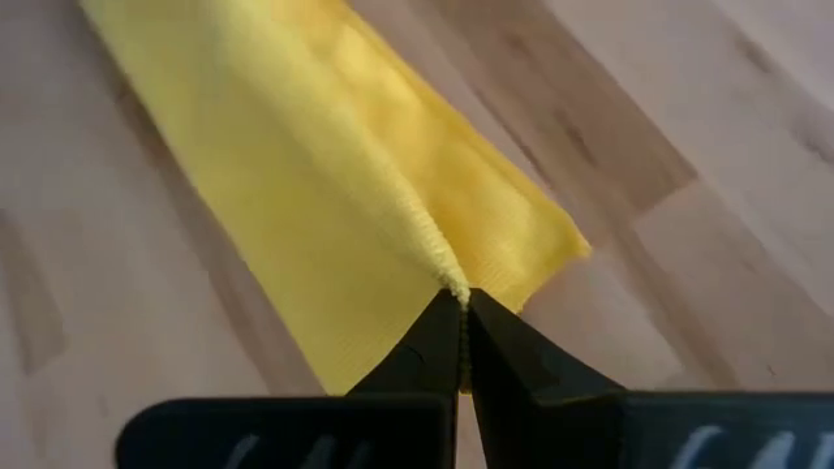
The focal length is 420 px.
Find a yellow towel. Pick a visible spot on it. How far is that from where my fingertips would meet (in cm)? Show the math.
Where the fingertips would meet: at (461, 308), depth ≈ 10.9 cm
Yellow towel: at (284, 99), depth ≈ 17.3 cm
Forward = object depth - fingertip depth = 17.3 - 10.9 = 6.4 cm
Right of the fingertips ≈ -6.7 cm
Down from the fingertips ≈ -7.5 cm
Distance = √(forward² + right² + down²) = √(6.4² + (-6.7)² + (-7.5)²) = 11.9 cm
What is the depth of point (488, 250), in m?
0.152
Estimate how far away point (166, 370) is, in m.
0.188
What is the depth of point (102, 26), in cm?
22.0
